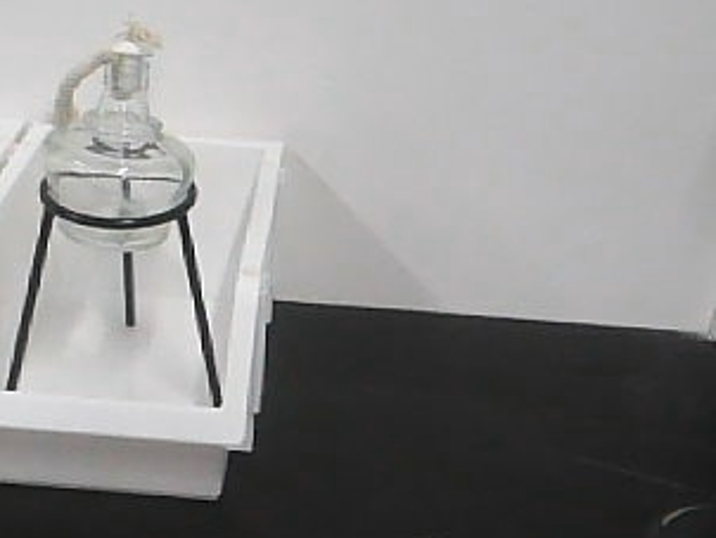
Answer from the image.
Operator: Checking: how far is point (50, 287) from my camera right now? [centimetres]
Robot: 68.5 centimetres.
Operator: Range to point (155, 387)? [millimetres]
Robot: 671 millimetres.
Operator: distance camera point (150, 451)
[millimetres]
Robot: 560 millimetres.
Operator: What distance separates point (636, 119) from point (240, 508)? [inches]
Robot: 13.3 inches.
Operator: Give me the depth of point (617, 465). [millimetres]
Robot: 645 millimetres.
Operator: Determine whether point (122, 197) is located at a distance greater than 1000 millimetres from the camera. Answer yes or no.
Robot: No.
